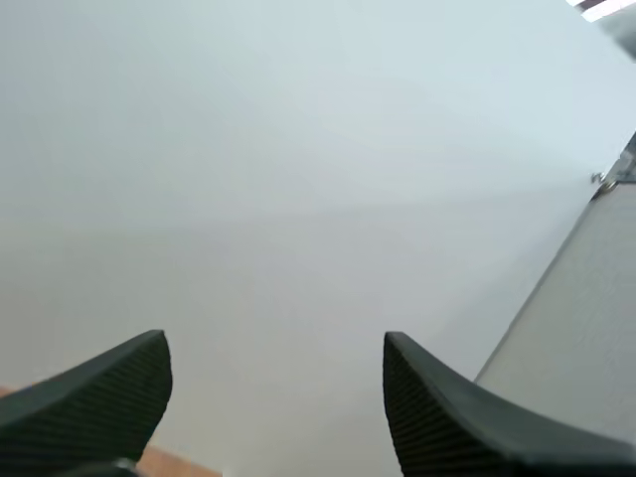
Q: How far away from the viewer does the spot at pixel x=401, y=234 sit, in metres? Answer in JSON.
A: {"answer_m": 0.504}
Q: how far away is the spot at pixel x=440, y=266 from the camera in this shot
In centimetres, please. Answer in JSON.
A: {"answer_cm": 52.3}
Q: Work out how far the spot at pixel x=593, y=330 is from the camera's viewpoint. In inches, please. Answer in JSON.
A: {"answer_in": 17.4}
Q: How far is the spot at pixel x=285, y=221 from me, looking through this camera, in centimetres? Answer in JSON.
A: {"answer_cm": 47.4}
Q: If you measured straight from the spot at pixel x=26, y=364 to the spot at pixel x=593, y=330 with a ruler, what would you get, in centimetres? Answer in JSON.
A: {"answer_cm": 67.1}
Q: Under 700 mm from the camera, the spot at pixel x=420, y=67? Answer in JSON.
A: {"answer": true}
